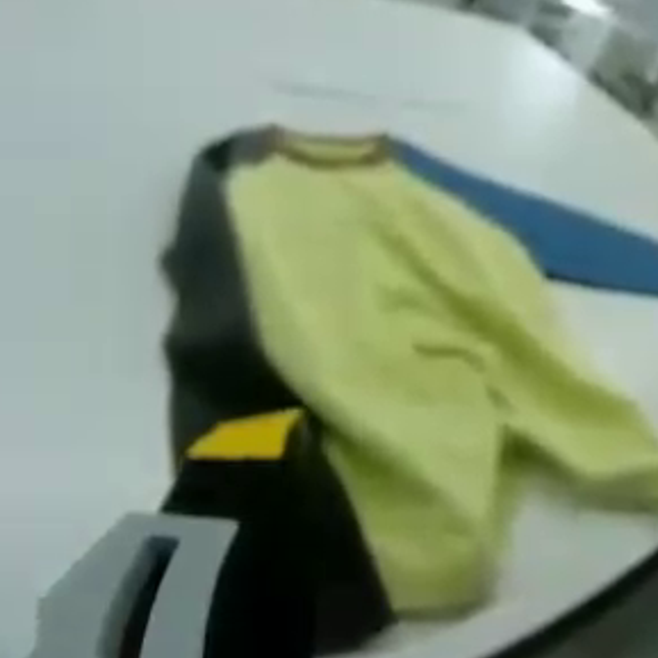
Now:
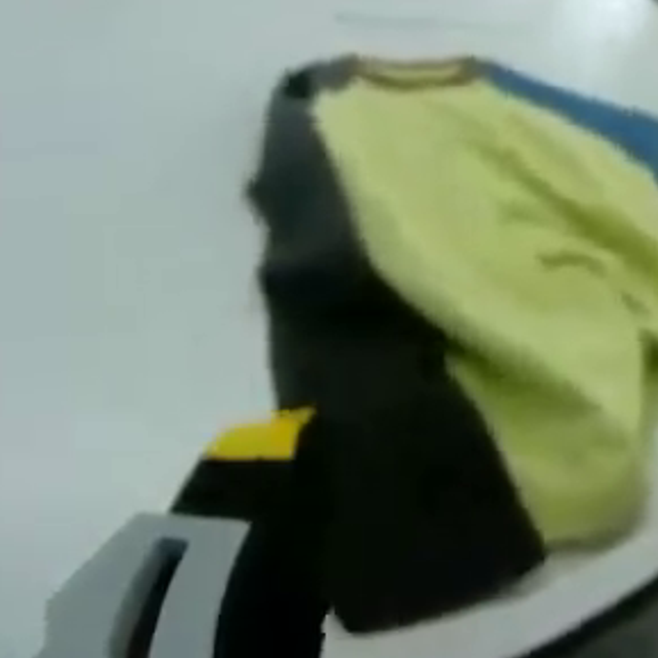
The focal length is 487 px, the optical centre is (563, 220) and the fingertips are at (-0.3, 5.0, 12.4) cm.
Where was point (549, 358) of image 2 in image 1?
[408, 447]
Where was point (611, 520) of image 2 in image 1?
[461, 595]
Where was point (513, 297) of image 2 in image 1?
[384, 384]
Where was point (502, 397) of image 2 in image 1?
[364, 477]
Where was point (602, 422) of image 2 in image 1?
[451, 509]
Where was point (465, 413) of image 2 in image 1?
[333, 487]
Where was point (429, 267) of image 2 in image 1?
[312, 350]
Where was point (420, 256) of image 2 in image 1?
[305, 339]
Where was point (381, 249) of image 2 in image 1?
[270, 330]
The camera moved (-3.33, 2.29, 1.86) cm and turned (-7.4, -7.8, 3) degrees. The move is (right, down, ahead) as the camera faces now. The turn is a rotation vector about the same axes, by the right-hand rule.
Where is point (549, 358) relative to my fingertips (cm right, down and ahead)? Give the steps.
Same point in image 1: (408, 447)
Lens distortion: too large to triangulate
Estimated depth ≈ 20.0 cm
Right of the camera = (x − centre x) × depth / focal length = (549 − 563) × 20.0 / 487 = -0.6 cm
Down from the camera = (y − centre y) × depth / focal length = (358 − 220) × 20.0 / 487 = 5.7 cm
Offset = (right, down, depth) − fingertips = (-0.6, 5.7, 20.0) − (-0.3, 5.0, 12.4) = (-0.3, 0.7, 7.6) cm
If I closed now, would that point be between the fingertips? no
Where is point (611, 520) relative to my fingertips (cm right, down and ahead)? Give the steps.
Same point in image 1: (461, 595)
Lens distortion: too large to triangulate
Estimated depth ≈ 17.5 cm
Right of the camera ≈ 2.0 cm
Down from the camera ≈ 12.6 cm
Offset = (right, down, depth) − fingertips = (2.0, 12.6, 17.5) − (-0.3, 5.0, 12.4) = (2.3, 7.6, 5.1) cm
If I closed now, would that point be between the fingertips? no
